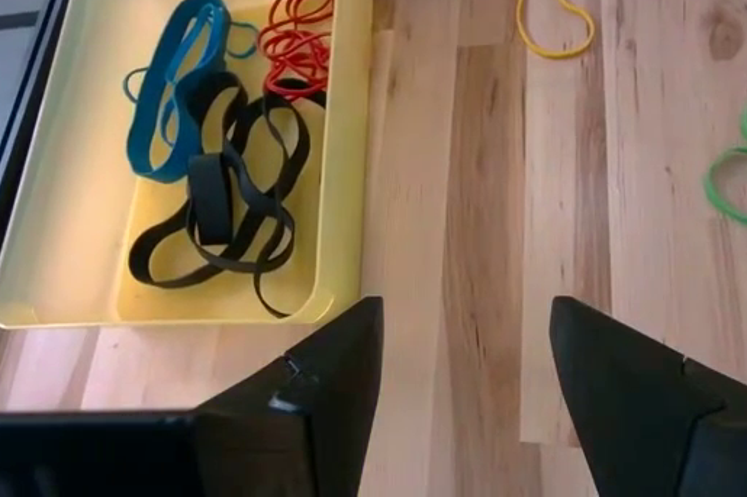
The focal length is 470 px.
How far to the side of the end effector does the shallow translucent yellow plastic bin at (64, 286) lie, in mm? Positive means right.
-230
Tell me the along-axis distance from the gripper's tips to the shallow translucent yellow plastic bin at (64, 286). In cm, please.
15.3
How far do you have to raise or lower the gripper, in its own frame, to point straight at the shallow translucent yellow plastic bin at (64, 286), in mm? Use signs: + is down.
65
